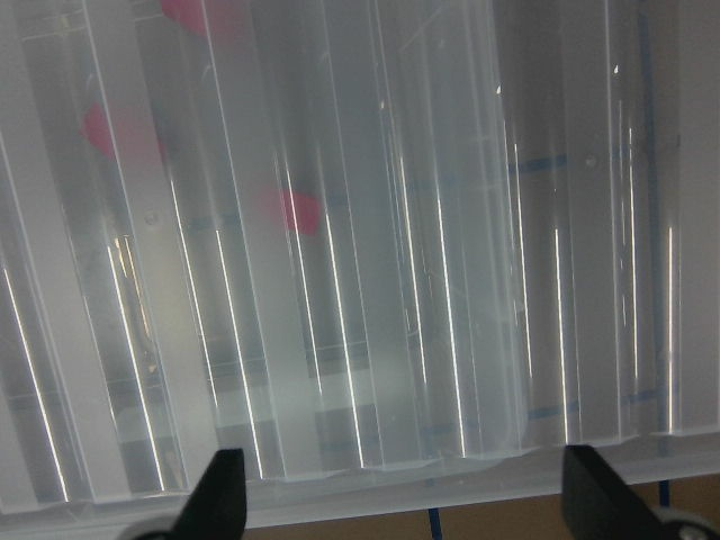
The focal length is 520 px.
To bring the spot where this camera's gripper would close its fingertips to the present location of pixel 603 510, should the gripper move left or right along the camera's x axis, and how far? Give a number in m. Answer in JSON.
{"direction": "right", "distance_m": 0.044}

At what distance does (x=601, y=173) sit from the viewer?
0.294 m

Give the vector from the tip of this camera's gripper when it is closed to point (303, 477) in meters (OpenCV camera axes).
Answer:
(-0.052, 0.075, 0.174)

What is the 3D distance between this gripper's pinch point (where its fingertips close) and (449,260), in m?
0.165

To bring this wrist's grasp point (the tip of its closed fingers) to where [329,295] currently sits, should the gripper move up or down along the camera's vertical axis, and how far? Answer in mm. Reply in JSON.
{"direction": "up", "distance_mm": 43}

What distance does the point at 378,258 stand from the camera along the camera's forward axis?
307mm

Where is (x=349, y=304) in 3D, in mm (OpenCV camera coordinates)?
(-11, 23, 313)

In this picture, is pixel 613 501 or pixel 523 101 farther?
pixel 523 101

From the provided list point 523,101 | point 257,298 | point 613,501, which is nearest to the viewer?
point 613,501

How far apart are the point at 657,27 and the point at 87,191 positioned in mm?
331

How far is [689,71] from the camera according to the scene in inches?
11.16

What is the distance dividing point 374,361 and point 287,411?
6.4cm

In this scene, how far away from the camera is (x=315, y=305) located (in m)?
0.313

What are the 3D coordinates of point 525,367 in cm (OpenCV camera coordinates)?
(9.7, 6.2, 31.8)

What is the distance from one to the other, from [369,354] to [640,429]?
176mm

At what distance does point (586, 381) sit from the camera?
31.9cm

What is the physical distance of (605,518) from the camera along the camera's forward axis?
11.9cm

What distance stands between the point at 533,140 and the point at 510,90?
0.030 meters

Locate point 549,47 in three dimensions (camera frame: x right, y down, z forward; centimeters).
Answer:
(9.9, -11.9, 28.2)

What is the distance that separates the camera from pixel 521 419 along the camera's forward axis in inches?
12.82

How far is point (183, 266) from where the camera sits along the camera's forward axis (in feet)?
1.012

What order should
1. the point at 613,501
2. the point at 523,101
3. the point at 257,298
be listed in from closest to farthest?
1. the point at 613,501
2. the point at 523,101
3. the point at 257,298

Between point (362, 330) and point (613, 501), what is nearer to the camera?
point (613, 501)

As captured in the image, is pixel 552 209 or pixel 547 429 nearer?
pixel 552 209

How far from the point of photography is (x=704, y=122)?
0.945ft

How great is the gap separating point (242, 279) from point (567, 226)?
19.3 cm

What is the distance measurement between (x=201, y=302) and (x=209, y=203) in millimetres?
60
